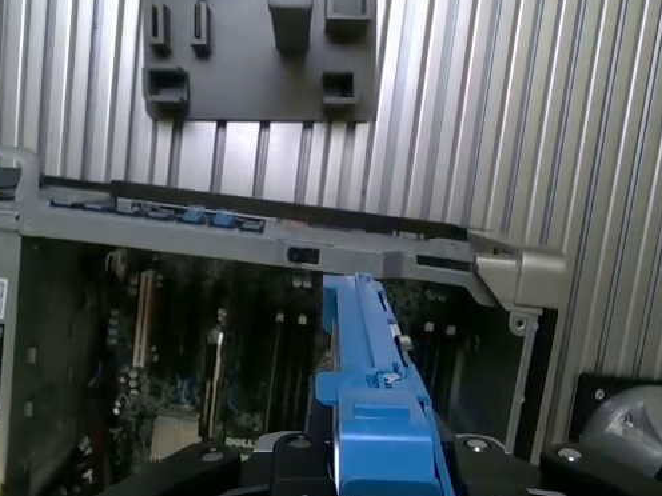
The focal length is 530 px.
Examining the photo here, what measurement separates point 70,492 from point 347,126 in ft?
1.32

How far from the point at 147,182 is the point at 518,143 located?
34.9 cm

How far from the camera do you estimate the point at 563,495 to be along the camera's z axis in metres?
0.11

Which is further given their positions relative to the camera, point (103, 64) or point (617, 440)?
point (617, 440)

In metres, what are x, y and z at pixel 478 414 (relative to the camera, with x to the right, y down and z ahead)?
(0.124, 0.140, 0.445)

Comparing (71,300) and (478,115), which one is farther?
(478,115)

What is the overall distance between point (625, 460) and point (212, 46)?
1.778ft

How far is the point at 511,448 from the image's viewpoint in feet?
1.18

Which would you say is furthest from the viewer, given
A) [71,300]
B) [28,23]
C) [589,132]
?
[589,132]

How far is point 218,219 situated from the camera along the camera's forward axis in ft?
1.19

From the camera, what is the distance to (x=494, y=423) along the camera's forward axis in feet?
1.32

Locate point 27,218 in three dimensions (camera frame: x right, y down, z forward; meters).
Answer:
(-0.184, -0.018, 0.315)

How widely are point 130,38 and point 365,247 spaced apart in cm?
30.1

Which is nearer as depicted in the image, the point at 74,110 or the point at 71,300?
the point at 71,300

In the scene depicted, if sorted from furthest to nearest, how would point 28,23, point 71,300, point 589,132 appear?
1. point 589,132
2. point 28,23
3. point 71,300

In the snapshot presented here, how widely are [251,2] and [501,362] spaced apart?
0.37 m

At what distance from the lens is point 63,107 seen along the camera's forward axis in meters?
0.47

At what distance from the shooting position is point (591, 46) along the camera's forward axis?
1.650 ft

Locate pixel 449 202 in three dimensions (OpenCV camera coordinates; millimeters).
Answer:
(113, -44, 507)

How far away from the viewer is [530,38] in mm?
499

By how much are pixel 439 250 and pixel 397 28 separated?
0.24 metres

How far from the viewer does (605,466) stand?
0.11 m

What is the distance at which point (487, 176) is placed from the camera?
507mm
